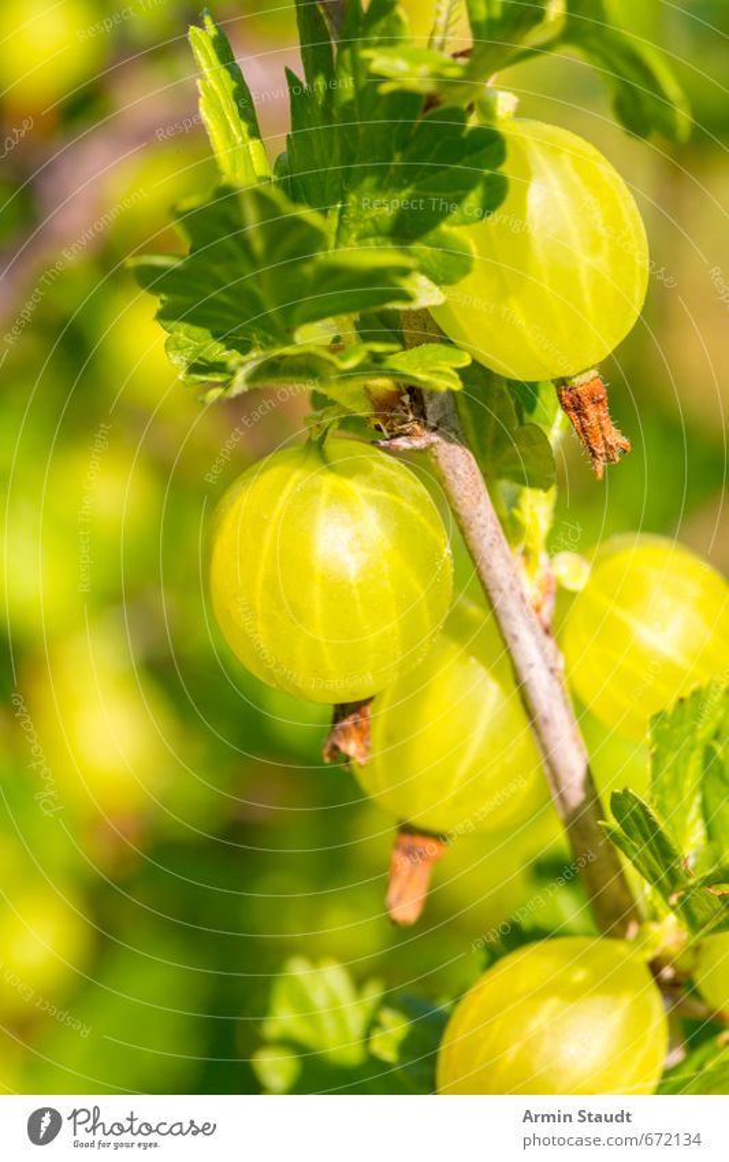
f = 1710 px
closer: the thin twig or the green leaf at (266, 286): the green leaf
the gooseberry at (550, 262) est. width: 1.7 cm
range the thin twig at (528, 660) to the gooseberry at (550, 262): 3.3 cm
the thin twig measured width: 0.3 cm
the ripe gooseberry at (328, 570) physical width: 1.7 cm
